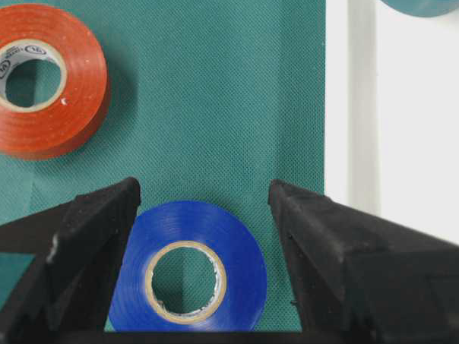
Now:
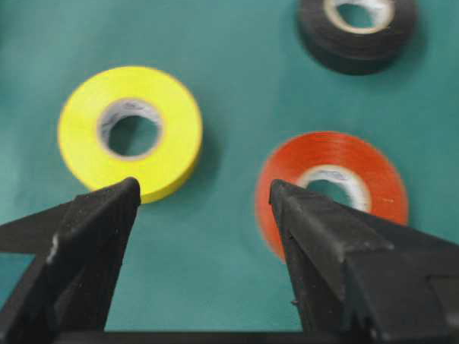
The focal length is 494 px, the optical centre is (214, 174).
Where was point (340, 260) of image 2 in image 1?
on the gripper
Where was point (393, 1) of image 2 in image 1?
out of view
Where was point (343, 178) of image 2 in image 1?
[43, 51]
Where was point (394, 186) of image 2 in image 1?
[91, 45]
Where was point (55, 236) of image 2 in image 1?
on the gripper
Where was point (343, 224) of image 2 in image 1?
on the gripper
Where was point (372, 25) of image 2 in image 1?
out of view
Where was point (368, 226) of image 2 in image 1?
on the gripper
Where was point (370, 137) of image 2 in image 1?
[75, 3]
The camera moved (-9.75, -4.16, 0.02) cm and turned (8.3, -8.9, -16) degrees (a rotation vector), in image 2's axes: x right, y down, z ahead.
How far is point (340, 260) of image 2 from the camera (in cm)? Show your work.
Match in image 1: it moves with the camera, so can't triangulate
Estimated depth ≈ 9.8 cm
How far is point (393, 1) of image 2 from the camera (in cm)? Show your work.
Match in image 1: out of view, so can't triangulate
Estimated depth ≈ 28.4 cm
